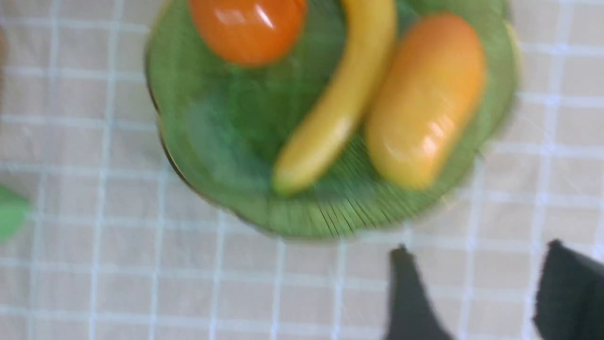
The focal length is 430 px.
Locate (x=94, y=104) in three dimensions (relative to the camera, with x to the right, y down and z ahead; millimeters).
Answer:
(-177, -60, 351)

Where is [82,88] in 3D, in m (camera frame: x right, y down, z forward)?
(-0.187, -0.073, 0.352)

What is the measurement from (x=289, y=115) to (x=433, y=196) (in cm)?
12.7

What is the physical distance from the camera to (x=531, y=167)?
328mm

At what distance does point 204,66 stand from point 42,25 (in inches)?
5.74

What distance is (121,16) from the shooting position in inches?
13.74

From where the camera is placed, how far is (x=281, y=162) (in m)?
0.308

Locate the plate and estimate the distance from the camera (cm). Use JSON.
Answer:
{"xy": [212, 142], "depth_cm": 33.2}

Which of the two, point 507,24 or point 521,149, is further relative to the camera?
point 521,149

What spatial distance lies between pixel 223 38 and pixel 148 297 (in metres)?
0.213

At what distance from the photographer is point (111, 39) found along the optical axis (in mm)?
350

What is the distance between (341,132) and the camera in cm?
29.3

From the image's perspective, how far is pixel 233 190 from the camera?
31.8 centimetres

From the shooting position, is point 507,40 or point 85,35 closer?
point 507,40

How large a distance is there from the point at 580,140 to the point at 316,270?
0.224m

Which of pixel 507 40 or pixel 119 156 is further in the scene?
pixel 119 156

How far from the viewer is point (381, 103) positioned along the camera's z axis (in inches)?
11.24

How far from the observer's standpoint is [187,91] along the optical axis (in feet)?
1.066
